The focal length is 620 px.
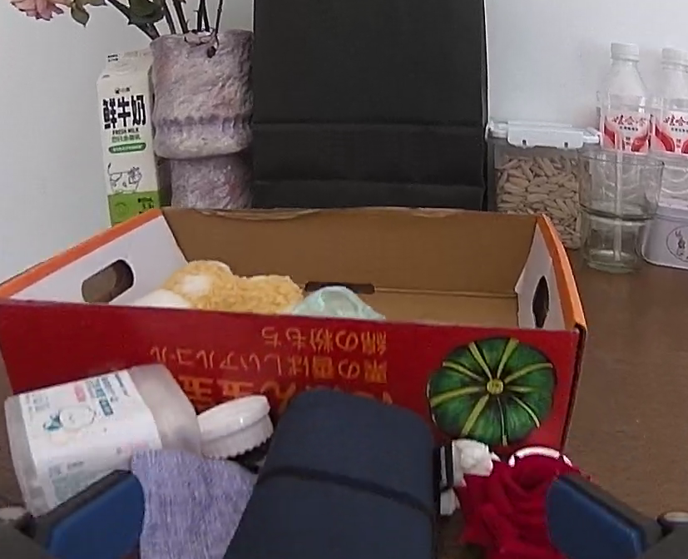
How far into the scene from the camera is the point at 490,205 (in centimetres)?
64.2

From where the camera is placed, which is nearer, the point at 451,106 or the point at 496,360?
the point at 496,360

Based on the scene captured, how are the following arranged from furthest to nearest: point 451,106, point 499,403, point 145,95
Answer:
point 145,95 > point 451,106 > point 499,403

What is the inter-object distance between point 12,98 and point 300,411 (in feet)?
2.92

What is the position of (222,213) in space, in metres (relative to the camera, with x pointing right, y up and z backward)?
(-0.103, 0.057, -0.519)

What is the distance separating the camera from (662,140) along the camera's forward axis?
60.6 centimetres

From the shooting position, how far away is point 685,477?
25.8 centimetres

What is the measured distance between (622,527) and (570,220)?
1.841 ft

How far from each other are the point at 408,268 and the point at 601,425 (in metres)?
0.23

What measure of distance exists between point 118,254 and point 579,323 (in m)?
0.34

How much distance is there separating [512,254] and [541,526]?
0.985 ft

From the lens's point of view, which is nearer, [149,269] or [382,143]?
[149,269]

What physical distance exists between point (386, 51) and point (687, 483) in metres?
0.50

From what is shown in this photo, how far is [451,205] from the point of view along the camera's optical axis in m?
0.63

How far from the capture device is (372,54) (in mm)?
613

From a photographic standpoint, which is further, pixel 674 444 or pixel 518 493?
pixel 674 444

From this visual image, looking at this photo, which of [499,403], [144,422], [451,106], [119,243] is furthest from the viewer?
[451,106]

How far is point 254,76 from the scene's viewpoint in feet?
2.15

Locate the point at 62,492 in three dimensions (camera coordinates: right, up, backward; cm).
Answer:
(-11.7, -8.6, -22.7)

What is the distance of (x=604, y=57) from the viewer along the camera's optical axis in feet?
2.10

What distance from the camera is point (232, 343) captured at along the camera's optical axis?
0.956 feet

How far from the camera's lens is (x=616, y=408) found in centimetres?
32.4

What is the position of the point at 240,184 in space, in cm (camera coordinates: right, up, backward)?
(-12.4, 11.5, -73.2)
